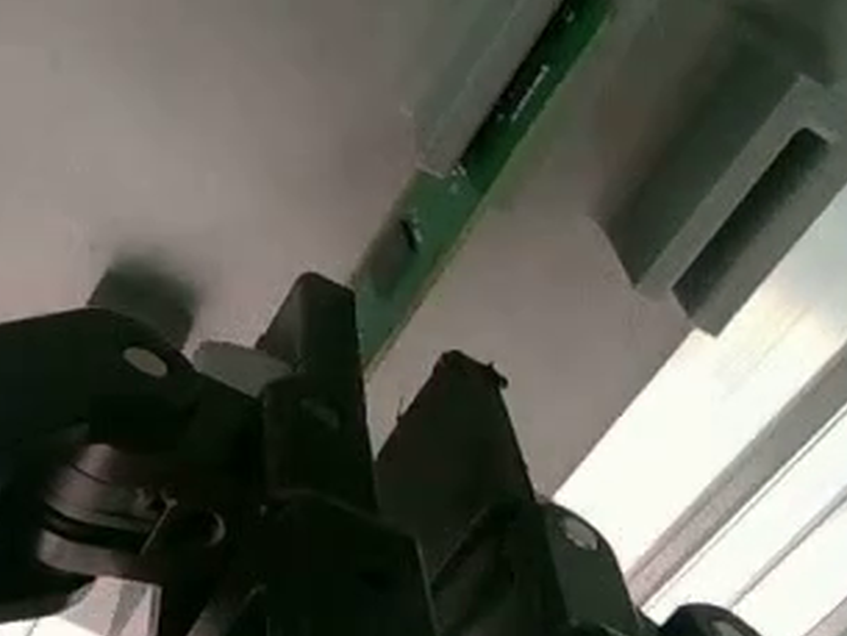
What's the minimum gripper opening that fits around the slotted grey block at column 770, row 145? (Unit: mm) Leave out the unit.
33
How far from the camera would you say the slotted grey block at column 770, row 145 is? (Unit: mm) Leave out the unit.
146
